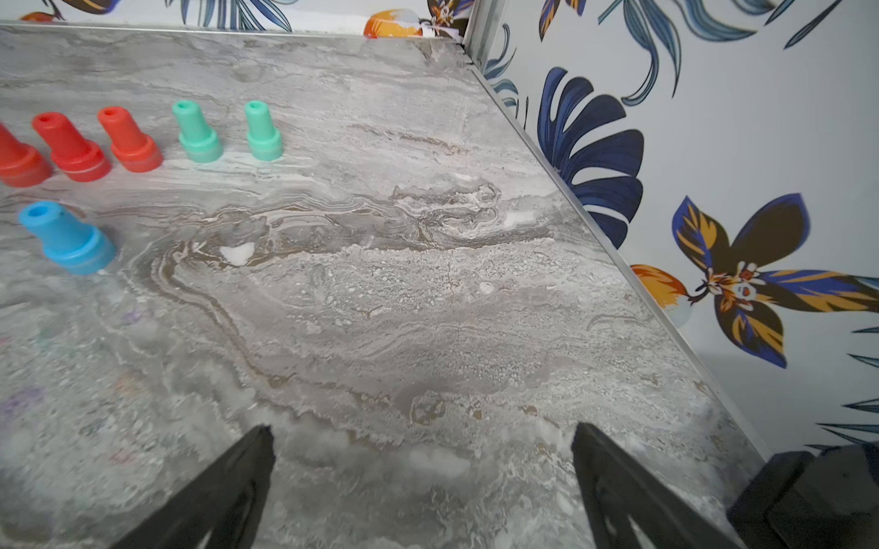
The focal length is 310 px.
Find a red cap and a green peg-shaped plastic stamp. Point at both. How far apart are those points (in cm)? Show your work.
Red cap: pixel (135, 149), depth ≈ 22.5 cm
Green peg-shaped plastic stamp: pixel (199, 140), depth ≈ 24.0 cm
Difference in the image plane ≈ 3.8 cm
Depth difference = 24.0 − 22.5 = 1.5 cm
Distance = √(difference in the image plane² + depth difference²) = √(3.8² + 1.5²) = 4.1 cm
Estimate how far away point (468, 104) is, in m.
0.37
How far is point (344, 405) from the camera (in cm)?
17.4
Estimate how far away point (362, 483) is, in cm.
15.6
